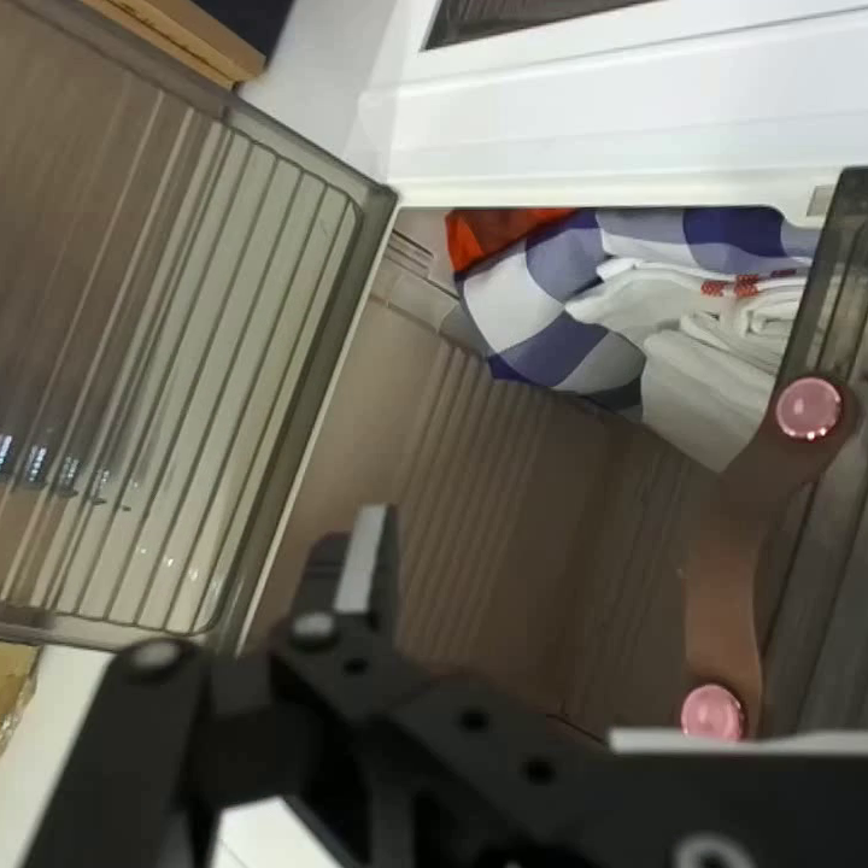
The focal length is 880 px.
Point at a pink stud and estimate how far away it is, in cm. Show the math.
Location: (809, 405)
Endpoints: (784, 432), (832, 384)
Size in pixels = √((832 - 784)² + (432 - 384)²) = 68 px
Actual size ≈ 1.5 cm
Depth = focal length × actual size / size in pixels = 880 × 1.5 / 68 = 19.4 cm
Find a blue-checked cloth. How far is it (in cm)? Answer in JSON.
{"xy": [562, 353], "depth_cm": 42.2}
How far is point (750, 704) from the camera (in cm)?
19.9
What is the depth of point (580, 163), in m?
0.283
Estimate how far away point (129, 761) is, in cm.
9.2
